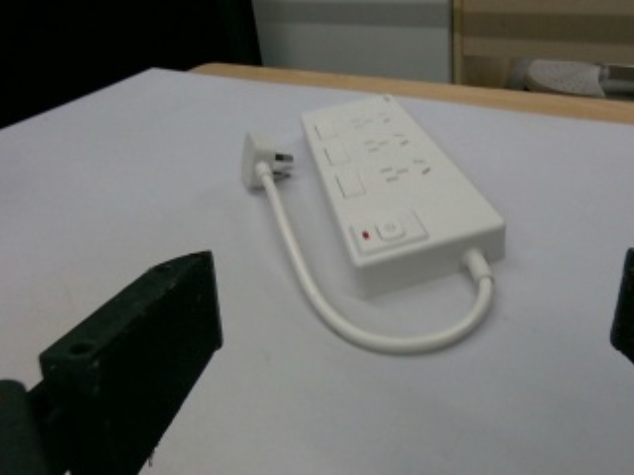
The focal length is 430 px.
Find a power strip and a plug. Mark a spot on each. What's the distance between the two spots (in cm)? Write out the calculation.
Power strip: pixel (415, 214), depth ≈ 24.5 cm
Plug: pixel (260, 153), depth ≈ 31.4 cm
Offset in the image plane ≈ 11.7 cm
Depth offset = 31.4 − 24.5 = 6.9 cm
Total distance = √(offset in the image plane² + depth offset²) = √(11.7² + 6.9²) = 13.6 cm
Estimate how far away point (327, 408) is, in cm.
18.6
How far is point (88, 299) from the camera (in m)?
0.257
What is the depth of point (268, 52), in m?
1.880
